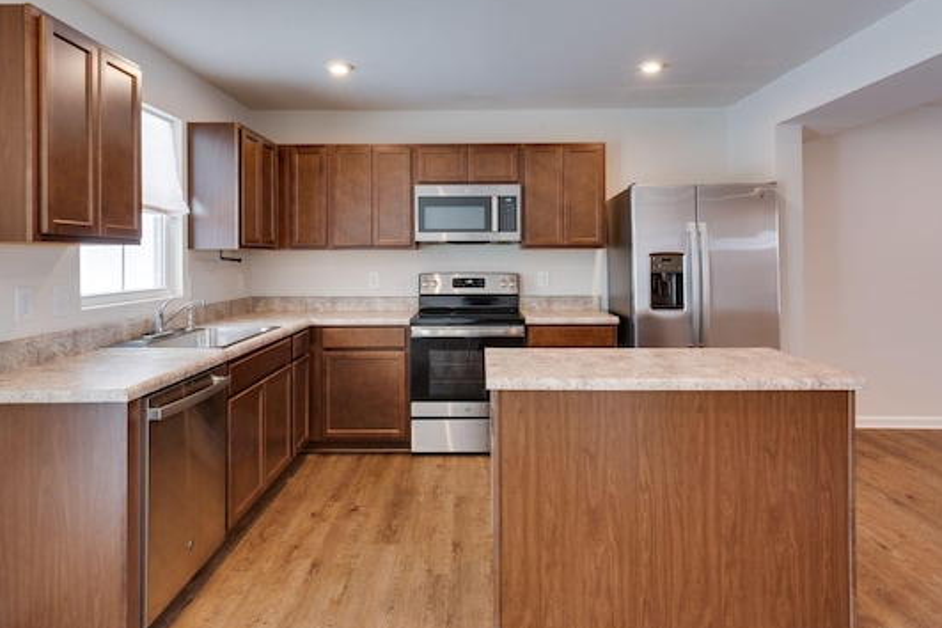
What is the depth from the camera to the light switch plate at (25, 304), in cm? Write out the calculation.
Edges: (23, 288), (23, 320)
True size parallel to the image plane: about 12.6 cm
Size in pixels = 320 - 288 = 32 px
Focal length: about 500 px
Distance = focal length * true size / size in pixels = 500 * 12.6 / 32 = 196.9 cm
